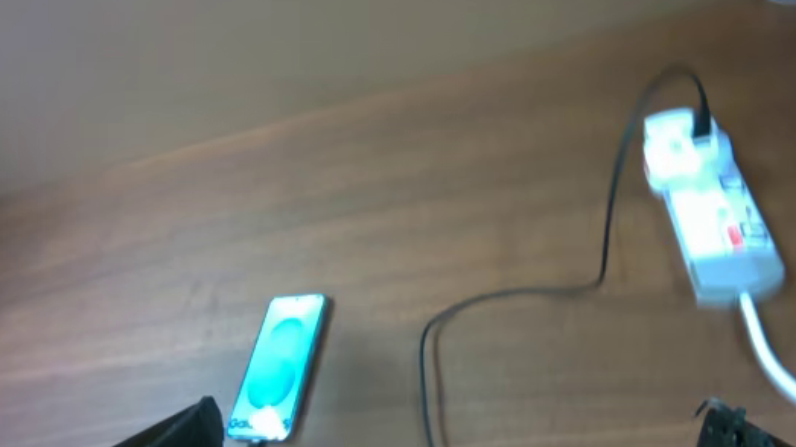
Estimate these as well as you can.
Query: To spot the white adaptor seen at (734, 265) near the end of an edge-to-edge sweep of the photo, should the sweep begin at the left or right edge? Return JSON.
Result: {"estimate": "left"}
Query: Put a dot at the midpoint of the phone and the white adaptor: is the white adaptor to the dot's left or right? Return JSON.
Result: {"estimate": "right"}
